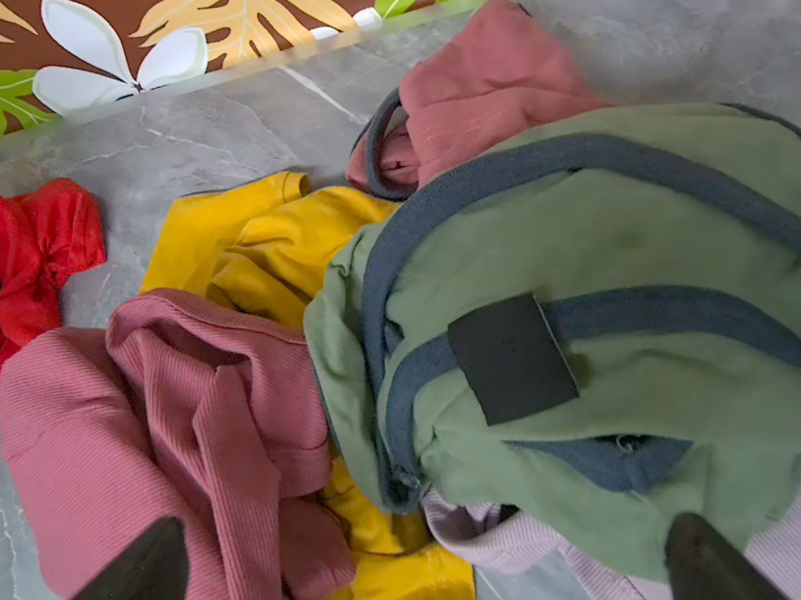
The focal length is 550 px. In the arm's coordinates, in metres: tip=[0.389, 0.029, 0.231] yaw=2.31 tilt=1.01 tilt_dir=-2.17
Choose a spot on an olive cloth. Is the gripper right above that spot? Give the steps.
Olive cloth: at (615, 255)
Where the gripper would land: (563, 553)
Error right in the image: about 0.044 m
Error up in the image: about 0.090 m
Image right, in the arm's axes = (cos(yaw), sin(yaw)) = (cos(2.31), sin(2.31)) = (-0.674, 0.739)
Image up, in the arm's axes = (-sin(yaw), cos(yaw)) = (-0.739, -0.674)
Move = error right * image right + error up * image up = 0.044 * (-0.674, 0.739) + 0.090 * (-0.739, -0.674) = (-0.096, -0.028) m
Target = tip + move = (0.389, 0.029) + (-0.096, -0.028) = (0.293, 0.001) m
Distance to move = sqrt((-0.096)^2 + (-0.028)^2) = 0.100 m
Lined up (within 0.02 m)? 0.100 >= 0.02, so no
